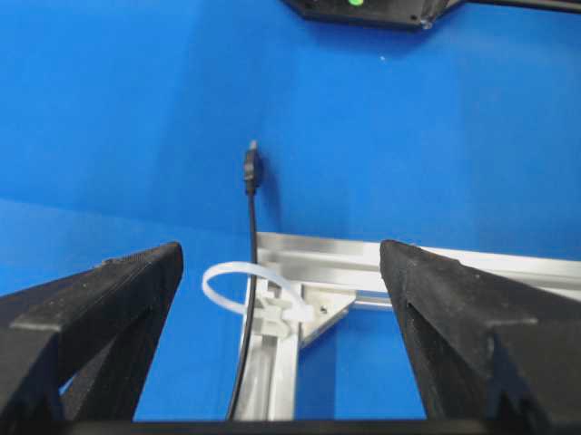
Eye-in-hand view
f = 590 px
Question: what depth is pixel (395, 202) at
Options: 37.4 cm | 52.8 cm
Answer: 37.4 cm

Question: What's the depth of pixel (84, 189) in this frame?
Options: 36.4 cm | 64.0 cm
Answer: 36.4 cm

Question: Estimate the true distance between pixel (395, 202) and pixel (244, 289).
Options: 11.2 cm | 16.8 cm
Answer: 11.2 cm

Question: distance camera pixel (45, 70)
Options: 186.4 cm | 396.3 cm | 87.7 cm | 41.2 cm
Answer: 41.2 cm

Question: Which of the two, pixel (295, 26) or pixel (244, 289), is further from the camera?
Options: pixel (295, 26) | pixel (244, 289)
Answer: pixel (295, 26)

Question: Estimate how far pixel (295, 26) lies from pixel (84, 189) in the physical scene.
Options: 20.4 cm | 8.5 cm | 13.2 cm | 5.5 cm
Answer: 20.4 cm

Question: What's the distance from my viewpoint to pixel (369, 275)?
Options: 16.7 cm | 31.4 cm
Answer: 31.4 cm

